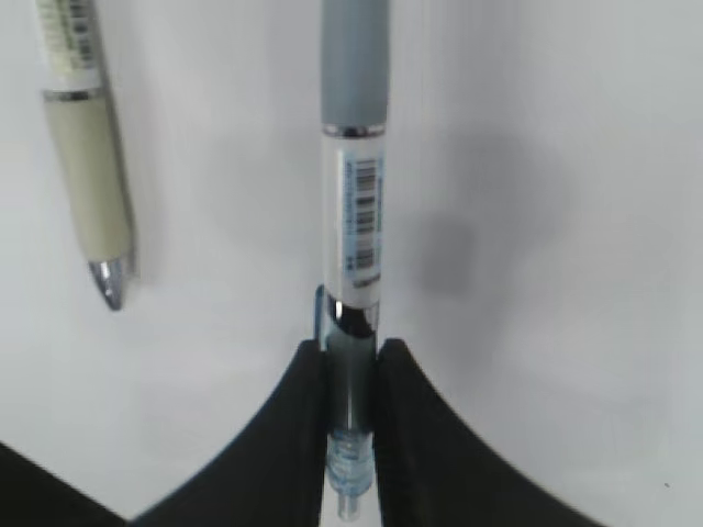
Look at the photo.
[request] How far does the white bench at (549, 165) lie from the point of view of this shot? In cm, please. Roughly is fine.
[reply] 12 cm
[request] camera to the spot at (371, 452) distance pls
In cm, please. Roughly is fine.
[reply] 11 cm
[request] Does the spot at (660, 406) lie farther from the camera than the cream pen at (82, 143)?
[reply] yes
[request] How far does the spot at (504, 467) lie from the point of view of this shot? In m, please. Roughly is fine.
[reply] 0.07 m
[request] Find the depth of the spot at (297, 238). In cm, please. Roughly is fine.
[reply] 13 cm
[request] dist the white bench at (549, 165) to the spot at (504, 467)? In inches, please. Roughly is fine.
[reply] 3 in
